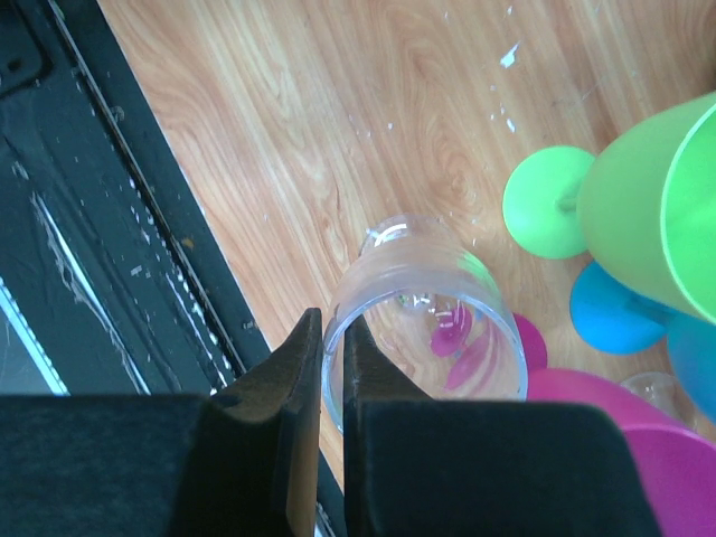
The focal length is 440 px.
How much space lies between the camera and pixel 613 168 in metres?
0.164

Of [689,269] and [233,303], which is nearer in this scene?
[689,269]

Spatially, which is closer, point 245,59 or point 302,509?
point 302,509

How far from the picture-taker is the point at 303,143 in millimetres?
288

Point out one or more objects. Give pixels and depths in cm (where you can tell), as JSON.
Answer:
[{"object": "table", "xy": [336, 112], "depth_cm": 28.5}, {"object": "magenta goblet", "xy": [640, 416], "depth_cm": 14.6}, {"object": "wine glass", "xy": [431, 308]}]

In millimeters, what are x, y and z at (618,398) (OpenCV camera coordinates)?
(99, 50, 163)

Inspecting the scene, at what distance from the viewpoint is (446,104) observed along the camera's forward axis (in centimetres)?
28.2

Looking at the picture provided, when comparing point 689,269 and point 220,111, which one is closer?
point 689,269

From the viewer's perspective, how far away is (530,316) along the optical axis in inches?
11.93

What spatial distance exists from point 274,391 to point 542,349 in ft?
0.890

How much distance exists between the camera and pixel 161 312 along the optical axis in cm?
30.8

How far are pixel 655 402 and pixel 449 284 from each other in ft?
0.918

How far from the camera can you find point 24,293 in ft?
0.998

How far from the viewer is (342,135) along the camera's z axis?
0.287 meters

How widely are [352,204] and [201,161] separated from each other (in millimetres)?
105

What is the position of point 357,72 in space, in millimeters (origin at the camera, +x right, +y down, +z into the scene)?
(2, -125, 280)

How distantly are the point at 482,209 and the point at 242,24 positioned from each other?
19.8 centimetres

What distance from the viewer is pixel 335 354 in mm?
122
